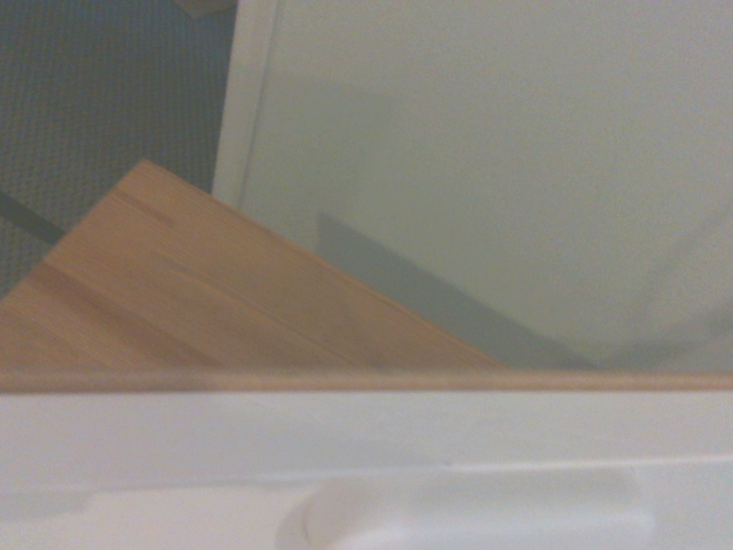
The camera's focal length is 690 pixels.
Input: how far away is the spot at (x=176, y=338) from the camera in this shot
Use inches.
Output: 20.6 inches
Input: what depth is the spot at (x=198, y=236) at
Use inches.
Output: 22.8 inches
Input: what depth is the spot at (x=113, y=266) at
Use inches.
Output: 21.4 inches
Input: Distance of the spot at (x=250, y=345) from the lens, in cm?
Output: 53.7 centimetres
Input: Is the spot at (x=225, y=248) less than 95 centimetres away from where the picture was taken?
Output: yep
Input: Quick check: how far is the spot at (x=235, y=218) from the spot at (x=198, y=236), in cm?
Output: 3.8 centimetres
